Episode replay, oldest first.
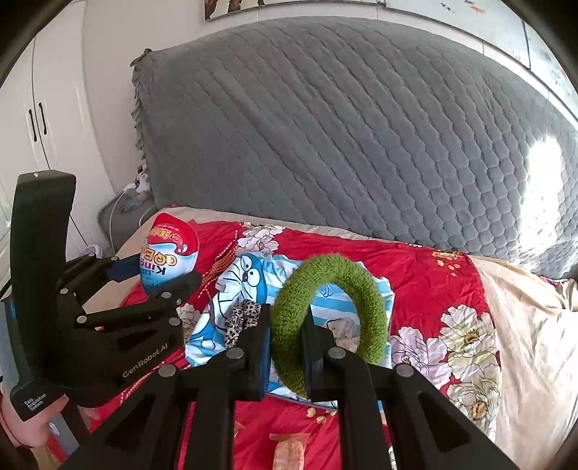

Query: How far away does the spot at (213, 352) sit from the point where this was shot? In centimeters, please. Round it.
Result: ~32 cm.
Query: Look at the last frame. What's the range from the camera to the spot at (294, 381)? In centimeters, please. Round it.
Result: ~9 cm.
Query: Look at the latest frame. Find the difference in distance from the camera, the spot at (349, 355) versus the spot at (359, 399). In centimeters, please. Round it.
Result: ~2 cm.
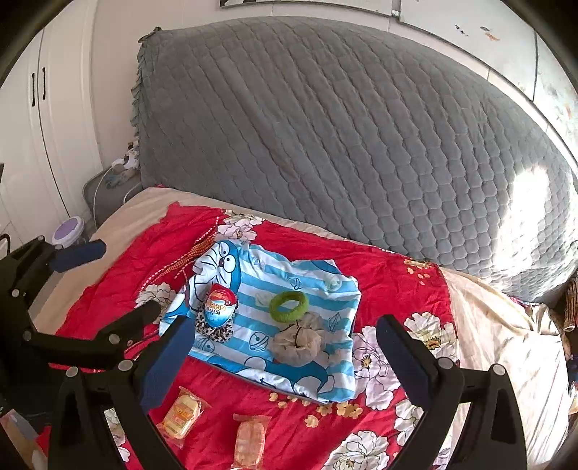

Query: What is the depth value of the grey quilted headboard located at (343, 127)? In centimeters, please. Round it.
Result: ~47 cm.
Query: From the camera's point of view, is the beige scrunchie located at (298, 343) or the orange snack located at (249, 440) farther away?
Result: The beige scrunchie.
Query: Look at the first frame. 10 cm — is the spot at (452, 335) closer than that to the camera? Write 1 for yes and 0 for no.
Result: 0
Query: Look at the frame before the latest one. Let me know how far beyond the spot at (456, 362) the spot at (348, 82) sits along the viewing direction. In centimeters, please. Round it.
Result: ~11 cm.
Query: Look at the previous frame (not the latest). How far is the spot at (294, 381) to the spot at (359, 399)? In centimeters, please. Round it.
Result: ~5 cm.
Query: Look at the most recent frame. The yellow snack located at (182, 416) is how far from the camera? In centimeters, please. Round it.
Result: ~24 cm.
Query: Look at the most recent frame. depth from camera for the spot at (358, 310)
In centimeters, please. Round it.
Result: ~42 cm.
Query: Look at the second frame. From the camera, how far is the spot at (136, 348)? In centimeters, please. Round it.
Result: ~30 cm.
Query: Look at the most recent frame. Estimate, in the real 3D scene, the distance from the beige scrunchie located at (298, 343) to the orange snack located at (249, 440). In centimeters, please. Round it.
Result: ~17 cm.
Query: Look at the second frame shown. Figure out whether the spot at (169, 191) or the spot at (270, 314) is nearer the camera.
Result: The spot at (270, 314).
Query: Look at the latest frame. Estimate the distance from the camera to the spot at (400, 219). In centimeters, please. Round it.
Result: ~56 cm.
